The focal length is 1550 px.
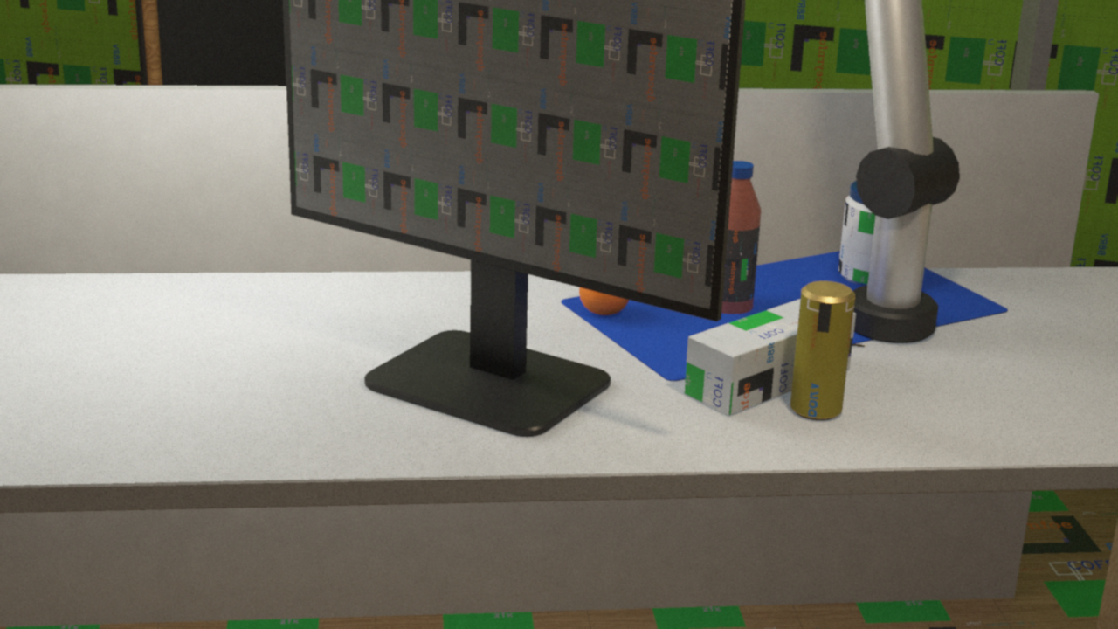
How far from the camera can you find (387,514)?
241.3cm

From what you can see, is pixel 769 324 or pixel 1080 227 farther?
pixel 1080 227

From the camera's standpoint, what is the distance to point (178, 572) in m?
2.418

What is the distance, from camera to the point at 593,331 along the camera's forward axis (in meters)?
1.755

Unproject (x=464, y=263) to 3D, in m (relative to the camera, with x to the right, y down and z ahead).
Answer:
(-0.139, -0.075, 2.265)

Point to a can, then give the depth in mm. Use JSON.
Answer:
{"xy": [822, 349], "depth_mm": 1527}

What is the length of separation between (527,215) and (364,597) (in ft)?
3.723

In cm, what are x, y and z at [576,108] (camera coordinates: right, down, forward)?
(1.6, -19.3, 144.7)

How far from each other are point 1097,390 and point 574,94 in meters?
0.661

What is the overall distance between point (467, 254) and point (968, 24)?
8.709 feet

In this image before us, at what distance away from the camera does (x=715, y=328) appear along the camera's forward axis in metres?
1.600

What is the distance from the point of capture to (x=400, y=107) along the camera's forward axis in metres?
1.557

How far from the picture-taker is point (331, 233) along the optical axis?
2227 millimetres

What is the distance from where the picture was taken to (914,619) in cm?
252.0

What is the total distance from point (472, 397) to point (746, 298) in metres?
0.405

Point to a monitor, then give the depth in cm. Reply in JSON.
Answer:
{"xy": [521, 168], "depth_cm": 150.2}

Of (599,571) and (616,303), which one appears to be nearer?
(616,303)

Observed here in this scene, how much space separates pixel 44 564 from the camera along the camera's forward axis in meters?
2.390

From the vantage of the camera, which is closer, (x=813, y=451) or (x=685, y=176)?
(x=685, y=176)
